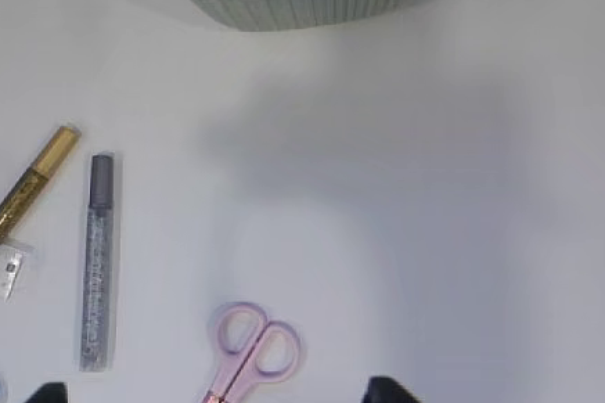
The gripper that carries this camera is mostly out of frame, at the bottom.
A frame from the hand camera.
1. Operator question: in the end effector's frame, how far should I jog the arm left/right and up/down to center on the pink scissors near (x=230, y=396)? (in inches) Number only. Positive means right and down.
+0.6, +6.3
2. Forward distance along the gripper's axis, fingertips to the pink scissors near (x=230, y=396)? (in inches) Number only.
8.6
